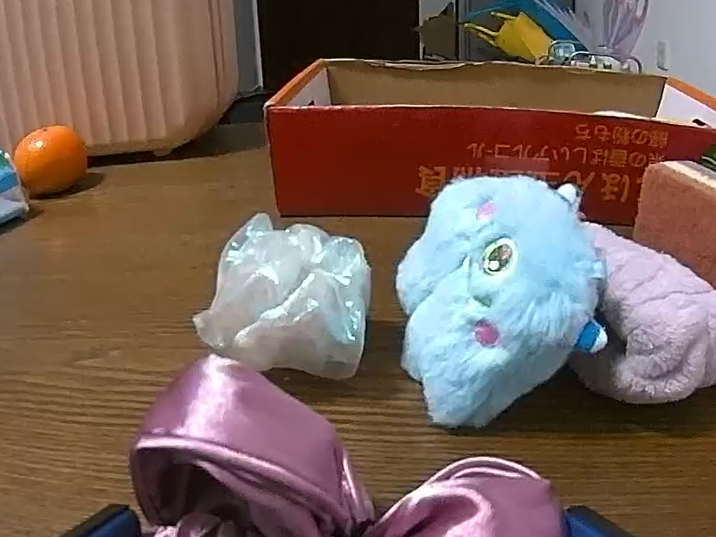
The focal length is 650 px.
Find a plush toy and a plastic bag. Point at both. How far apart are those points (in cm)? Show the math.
Plush toy: at (489, 299), depth ≈ 20.0 cm
Plastic bag: at (290, 299), depth ≈ 22.1 cm
Difference across the image ≈ 6.5 cm
Depth difference = 22.1 - 20.0 = 2.1 cm
Straight-line distance = √(difference across the image² + depth difference²) = √(6.5² + 2.1²) = 6.8 cm
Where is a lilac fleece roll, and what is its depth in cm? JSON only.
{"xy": [671, 325], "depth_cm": 19.3}
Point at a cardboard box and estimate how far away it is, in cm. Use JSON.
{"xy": [506, 152], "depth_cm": 35.4}
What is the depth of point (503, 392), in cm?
20.8
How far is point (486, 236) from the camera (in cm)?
20.8
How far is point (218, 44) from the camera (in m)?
0.525
